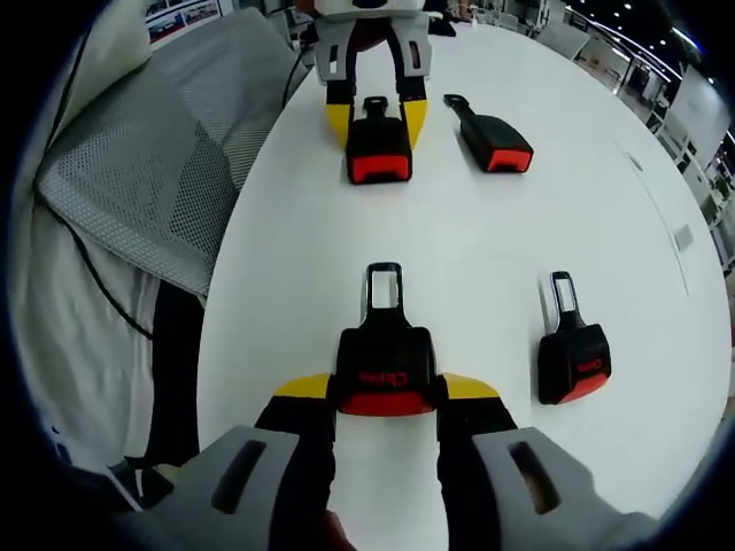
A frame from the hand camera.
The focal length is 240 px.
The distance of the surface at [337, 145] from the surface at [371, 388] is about 22.0 centimetres.
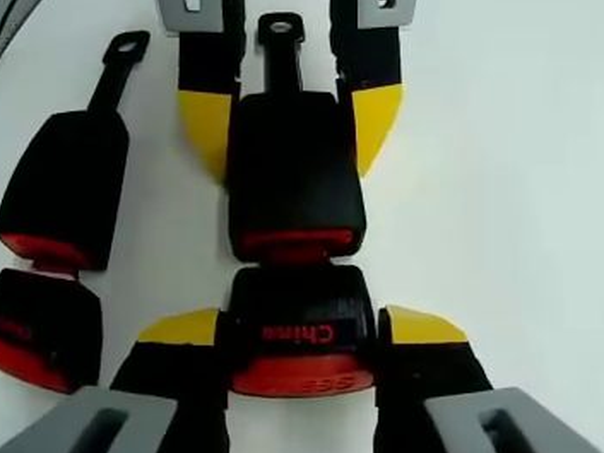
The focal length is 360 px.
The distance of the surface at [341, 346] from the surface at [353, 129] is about 8.5 centimetres.
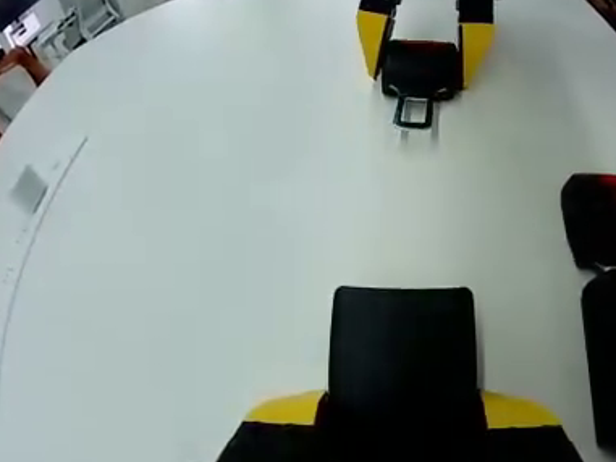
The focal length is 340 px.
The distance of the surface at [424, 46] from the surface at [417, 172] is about 9.8 centimetres.
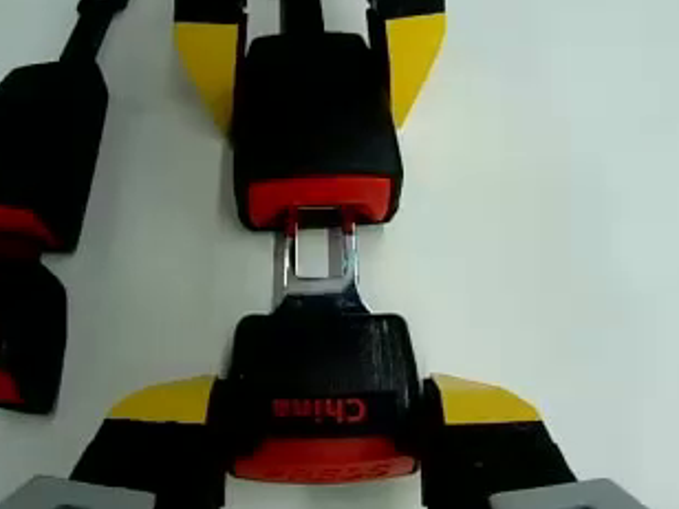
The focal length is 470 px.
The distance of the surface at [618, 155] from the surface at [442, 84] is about 9.3 centimetres.
